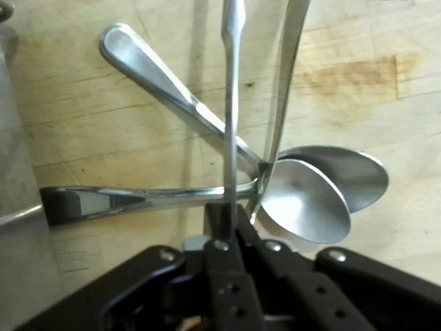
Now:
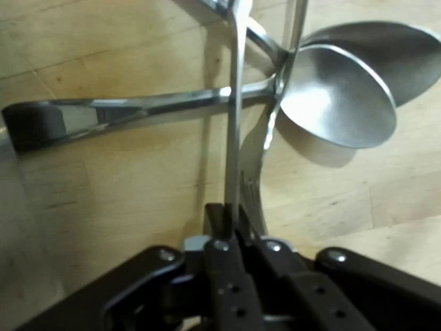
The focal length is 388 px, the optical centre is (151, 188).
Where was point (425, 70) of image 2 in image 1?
[369, 189]
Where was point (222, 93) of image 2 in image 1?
[215, 191]
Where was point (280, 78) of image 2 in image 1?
[261, 181]
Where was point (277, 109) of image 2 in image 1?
[258, 206]
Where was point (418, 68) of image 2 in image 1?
[367, 185]
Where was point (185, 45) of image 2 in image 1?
[186, 151]
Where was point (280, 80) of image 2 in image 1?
[261, 183]
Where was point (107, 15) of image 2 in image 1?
[125, 124]
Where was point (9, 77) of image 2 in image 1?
[42, 166]
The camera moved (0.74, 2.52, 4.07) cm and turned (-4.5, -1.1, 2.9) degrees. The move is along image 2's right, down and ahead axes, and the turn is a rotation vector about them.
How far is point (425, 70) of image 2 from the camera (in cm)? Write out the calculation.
In image 1: (369, 189)
Lens distortion: small
With the camera's turn undone = (369, 189) rotated by (4.5, 1.1, -2.9) degrees = (379, 147)
Parallax in y = 147 - 70 = 77 px
Pixels from centre = 147 - 188 = -41 px
Depth = (focal length * move down - pixels from centre * move ahead) / parallax = (388 * 2.52 - (-41) * 4.07) / 77 = (977.76 - (-166.87)) / 77 = 1144.63 / 77 = 14.9 cm
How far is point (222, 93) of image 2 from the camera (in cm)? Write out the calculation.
In image 1: (215, 191)
Lens distortion: small
With the camera's turn undone = (215, 191) rotated by (4.5, 1.1, -2.9) degrees = (222, 157)
Parallax in y = 157 - 93 = 64 px
Pixels from centre = 157 - 188 = -31 px
Depth = (focal length * move down - pixels from centre * move ahead) / parallax = (388 * 2.52 - (-31) * 4.07) / 64 = (977.76 - (-126.17)) / 64 = 1103.93 / 64 = 17.2 cm
